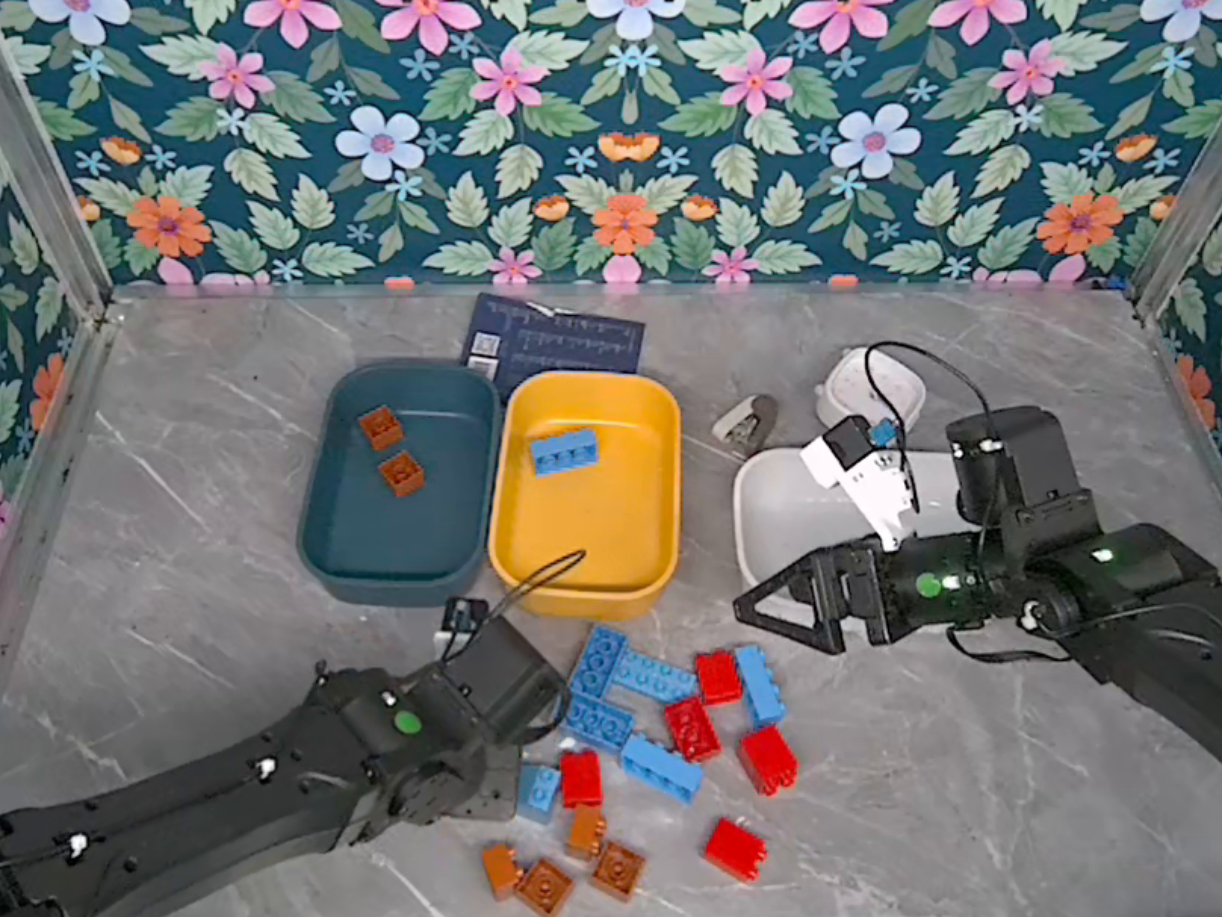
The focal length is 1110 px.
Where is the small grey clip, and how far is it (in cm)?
(747, 422), 107.8 cm
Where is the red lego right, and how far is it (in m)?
(775, 766), 0.883 m
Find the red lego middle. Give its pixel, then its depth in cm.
(694, 734), 89.9 cm
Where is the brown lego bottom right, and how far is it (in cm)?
(616, 872), 83.8 cm
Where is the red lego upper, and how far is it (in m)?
(719, 680), 0.927 m
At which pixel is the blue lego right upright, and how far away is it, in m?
(762, 690), 0.903 m
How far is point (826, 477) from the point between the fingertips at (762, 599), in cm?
10.5
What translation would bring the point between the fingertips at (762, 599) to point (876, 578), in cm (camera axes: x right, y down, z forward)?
5.4, -3.0, -9.3
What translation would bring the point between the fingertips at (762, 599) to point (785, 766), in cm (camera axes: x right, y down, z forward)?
3.4, 14.9, 9.3
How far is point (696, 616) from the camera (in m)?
0.978
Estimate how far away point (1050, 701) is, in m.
0.927
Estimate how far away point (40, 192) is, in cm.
113.0
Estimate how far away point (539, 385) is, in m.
1.062
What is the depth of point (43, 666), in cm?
94.7
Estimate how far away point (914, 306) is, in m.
1.219
